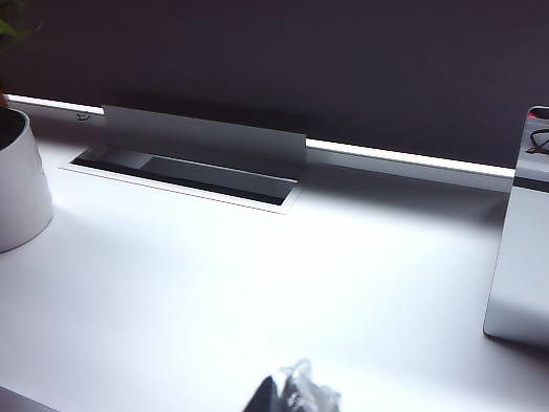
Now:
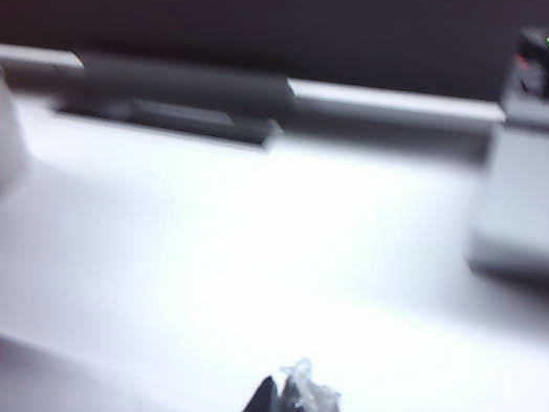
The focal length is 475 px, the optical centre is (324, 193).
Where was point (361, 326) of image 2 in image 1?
[371, 393]
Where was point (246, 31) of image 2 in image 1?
[265, 91]
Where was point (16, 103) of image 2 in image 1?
[39, 152]
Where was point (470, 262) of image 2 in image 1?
[486, 331]
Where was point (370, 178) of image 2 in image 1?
[382, 237]
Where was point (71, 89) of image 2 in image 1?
[94, 140]
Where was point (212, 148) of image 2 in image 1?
[226, 202]
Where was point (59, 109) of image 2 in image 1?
[81, 159]
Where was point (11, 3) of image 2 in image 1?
[42, 58]
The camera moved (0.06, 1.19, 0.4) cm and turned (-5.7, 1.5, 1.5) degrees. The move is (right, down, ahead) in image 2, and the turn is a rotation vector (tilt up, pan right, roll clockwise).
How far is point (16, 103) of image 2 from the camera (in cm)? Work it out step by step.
In image 1: (39, 152)
Lens distortion: small
With the camera's turn undone = (39, 152) rotated by (5.7, -1.5, -1.5) degrees = (16, 111)
Parallax in y = 111 - 103 = 8 px, too small to triangulate
Depth: about 77.1 cm
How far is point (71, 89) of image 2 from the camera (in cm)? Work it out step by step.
In image 1: (94, 140)
Lens distortion: small
With the camera's turn undone = (94, 140) rotated by (5.7, -1.5, -1.5) degrees = (73, 97)
Parallax in y = 97 - 89 = 8 px, too small to triangulate
Depth: about 79.0 cm
